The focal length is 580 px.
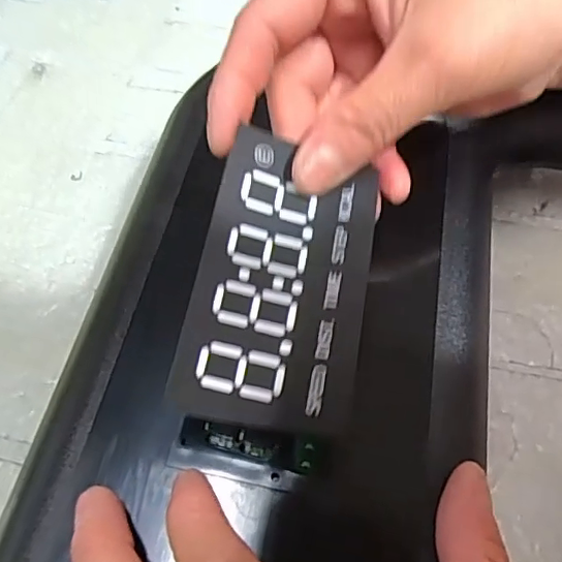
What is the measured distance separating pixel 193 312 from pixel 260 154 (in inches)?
2.20

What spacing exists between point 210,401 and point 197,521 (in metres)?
0.03

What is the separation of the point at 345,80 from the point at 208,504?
0.15 metres

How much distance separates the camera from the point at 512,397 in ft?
0.75

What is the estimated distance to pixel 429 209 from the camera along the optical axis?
0.660ft

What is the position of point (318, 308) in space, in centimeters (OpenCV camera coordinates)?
(1.1, 0.8, 16.8)

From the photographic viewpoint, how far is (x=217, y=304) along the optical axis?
0.17 metres

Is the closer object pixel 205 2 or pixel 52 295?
pixel 52 295

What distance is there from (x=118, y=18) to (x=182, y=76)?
0.230 feet

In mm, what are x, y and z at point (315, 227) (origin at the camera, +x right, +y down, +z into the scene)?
(11, -17, 181)

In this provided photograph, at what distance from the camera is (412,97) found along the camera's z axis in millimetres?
172

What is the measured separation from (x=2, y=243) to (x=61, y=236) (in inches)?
1.05

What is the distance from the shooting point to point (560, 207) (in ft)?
0.91

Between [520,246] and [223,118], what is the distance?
0.516 ft

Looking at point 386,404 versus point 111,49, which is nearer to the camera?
point 386,404

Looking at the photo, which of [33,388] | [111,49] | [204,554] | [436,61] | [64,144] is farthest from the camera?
[111,49]

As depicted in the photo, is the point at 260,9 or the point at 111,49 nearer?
the point at 260,9

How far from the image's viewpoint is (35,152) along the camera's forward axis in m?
0.30

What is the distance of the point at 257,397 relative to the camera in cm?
15.6

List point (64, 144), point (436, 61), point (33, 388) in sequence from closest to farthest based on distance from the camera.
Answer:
point (436, 61) < point (33, 388) < point (64, 144)

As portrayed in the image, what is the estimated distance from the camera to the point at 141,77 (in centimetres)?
32.7

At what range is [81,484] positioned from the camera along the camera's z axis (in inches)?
6.43

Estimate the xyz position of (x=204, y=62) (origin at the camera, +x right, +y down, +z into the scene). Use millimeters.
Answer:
(-43, -122, 325)
